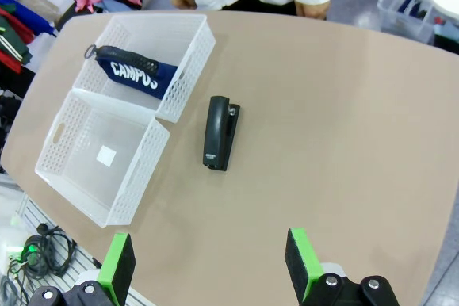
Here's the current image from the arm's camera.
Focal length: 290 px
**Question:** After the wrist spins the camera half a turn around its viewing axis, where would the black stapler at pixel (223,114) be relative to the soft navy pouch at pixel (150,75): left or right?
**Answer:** Left

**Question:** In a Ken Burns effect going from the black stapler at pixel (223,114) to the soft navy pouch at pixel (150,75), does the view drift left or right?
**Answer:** Left

